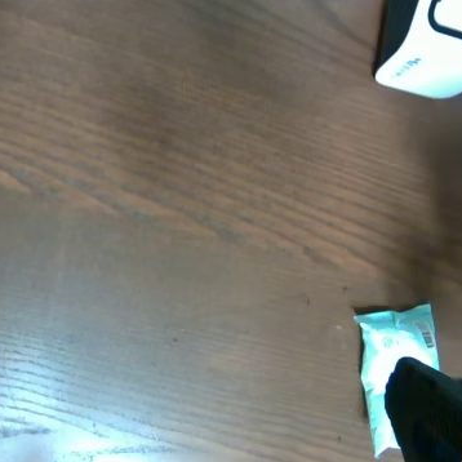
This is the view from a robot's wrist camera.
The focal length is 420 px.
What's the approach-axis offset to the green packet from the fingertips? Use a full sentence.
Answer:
The green packet lies ahead of the gripper tips, along the gripper axis, by 24.1cm.
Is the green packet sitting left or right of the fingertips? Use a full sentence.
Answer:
To bring the tool in line with the green packet, nudge it right.
